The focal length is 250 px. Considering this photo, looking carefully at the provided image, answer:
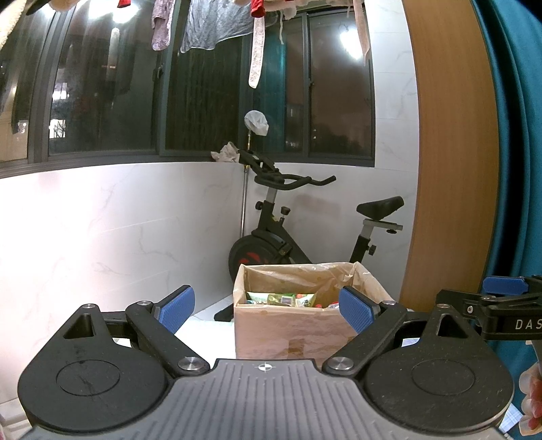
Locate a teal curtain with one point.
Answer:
(518,136)

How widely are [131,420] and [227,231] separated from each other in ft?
5.601

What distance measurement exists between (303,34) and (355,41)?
1.278ft

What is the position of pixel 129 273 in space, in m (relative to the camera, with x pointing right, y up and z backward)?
(-0.660, -0.221, -1.148)

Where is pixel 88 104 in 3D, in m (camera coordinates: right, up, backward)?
(-0.863, 0.626, -0.941)

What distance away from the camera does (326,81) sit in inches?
55.75

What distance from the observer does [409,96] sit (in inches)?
42.11

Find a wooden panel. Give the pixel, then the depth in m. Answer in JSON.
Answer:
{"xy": [453, 152], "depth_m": 0.598}

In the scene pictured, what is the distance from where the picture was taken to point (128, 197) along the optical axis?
1106 millimetres

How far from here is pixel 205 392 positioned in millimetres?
50

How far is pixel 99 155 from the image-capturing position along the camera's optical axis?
1.044m

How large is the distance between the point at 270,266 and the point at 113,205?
0.872m

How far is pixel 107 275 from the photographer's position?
41.05 inches

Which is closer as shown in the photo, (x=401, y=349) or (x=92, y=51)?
(x=401, y=349)

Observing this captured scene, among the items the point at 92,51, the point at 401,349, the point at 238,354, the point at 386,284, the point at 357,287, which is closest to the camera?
the point at 401,349

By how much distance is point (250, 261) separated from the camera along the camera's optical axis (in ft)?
5.170

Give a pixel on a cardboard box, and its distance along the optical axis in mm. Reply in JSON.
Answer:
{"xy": [291, 333], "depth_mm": 408}

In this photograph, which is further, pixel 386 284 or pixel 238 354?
pixel 386 284

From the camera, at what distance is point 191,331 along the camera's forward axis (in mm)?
682

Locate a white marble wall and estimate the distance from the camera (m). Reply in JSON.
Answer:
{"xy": [101, 220], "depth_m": 1.003}

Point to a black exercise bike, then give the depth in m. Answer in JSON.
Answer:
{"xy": [272, 227], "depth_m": 1.455}

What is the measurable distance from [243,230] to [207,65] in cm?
123.2
